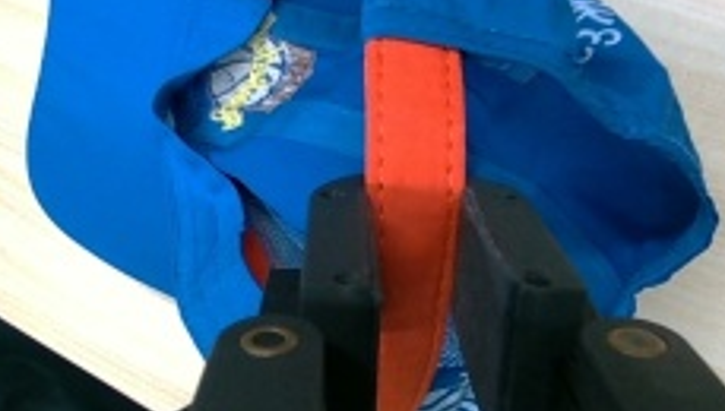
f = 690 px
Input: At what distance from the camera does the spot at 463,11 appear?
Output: ~12.3 centimetres
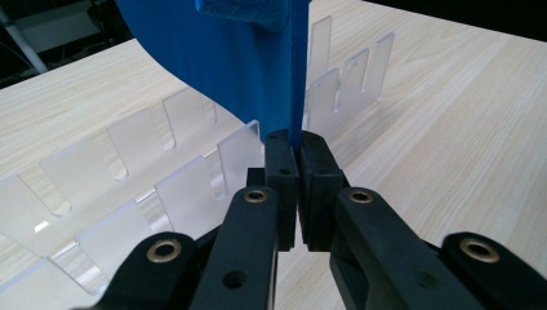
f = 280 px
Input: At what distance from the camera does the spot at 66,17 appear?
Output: ~108.5 centimetres
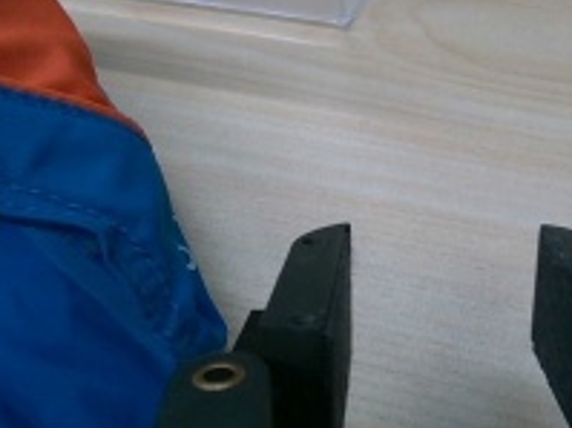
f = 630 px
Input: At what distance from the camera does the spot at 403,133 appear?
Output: ~15.4 centimetres
